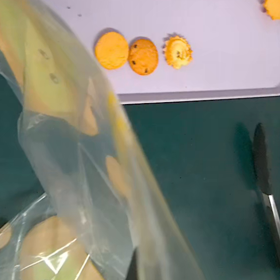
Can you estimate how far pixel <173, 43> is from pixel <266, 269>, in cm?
around 32.9 cm
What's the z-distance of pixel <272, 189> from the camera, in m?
around 0.495 m
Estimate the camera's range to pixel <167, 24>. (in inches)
around 16.4 in
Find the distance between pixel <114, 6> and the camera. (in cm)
around 38.9 cm
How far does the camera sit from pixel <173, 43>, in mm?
around 414 mm
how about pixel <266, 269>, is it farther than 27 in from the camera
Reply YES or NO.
NO
